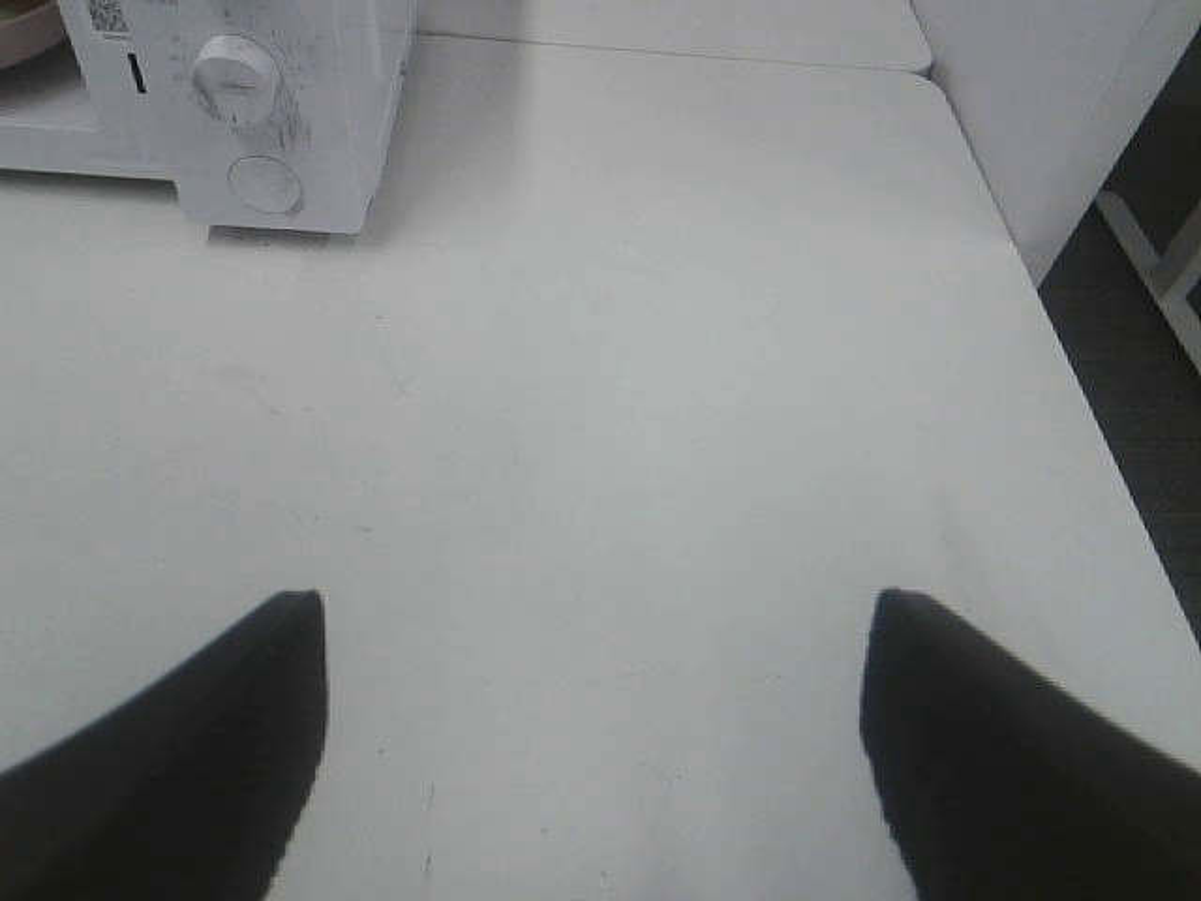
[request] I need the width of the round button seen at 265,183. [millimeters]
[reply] Probably around 36 mm.
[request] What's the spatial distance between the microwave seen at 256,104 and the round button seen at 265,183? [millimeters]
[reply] ~58 mm
